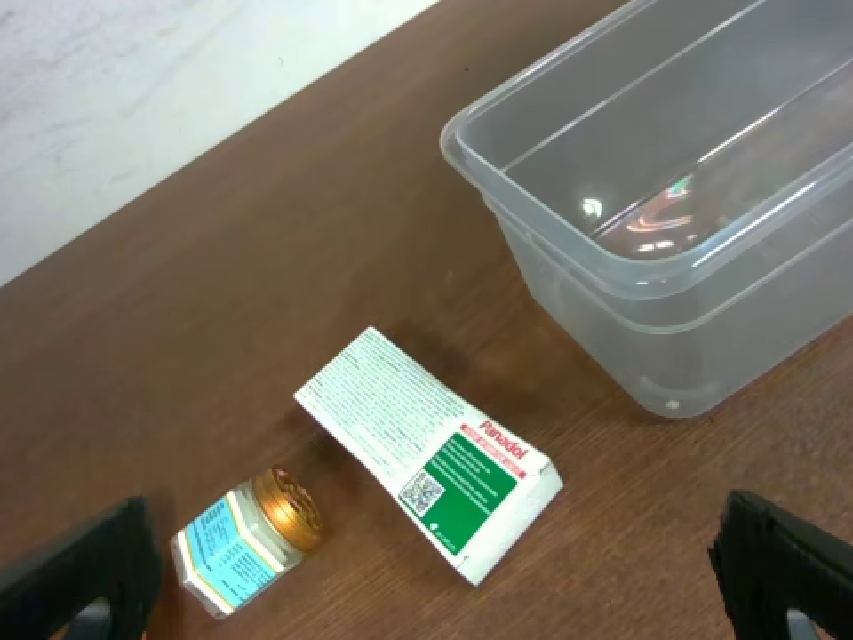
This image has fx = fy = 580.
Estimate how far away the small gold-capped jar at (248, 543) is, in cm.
22.8
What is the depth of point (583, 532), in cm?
21.5
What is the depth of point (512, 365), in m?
0.27
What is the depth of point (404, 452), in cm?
23.0
